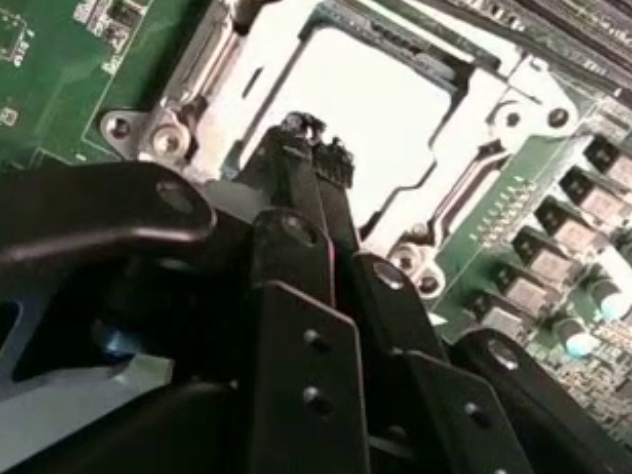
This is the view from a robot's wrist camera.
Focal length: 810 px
Input: Tell me the distance between the camera and pixel (598, 74).
Output: 20.4 cm
Input: Now find how far the cpu cover at (249, 13) is from pixel (598, 74).
Output: 8.7 cm
Input: Tell me the distance from the viewpoint to pixel (616, 42).
Output: 19.9 cm
Input: Can you tell how much farther the camera is from the cpu cover at (249, 13) than from pixel (1, 392)?
Output: 9.0 cm
Input: Checking: how far is pixel (1, 392) from pixel (616, 42)?
Output: 16.4 cm
Input: Guess how far pixel (577, 216) is from the lens.
Output: 21.9 cm
Input: So which is further, pixel (608, 280) or pixel (415, 72)?
Output: pixel (608, 280)
Input: Determine the distance from pixel (608, 280) to pixel (509, 159).
Output: 5.1 cm
